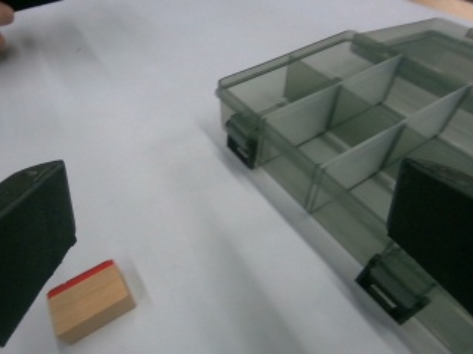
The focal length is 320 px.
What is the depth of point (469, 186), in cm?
6.4
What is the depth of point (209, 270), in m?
0.174
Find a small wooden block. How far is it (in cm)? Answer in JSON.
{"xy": [89, 300], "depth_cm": 15.2}
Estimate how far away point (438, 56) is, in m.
0.293
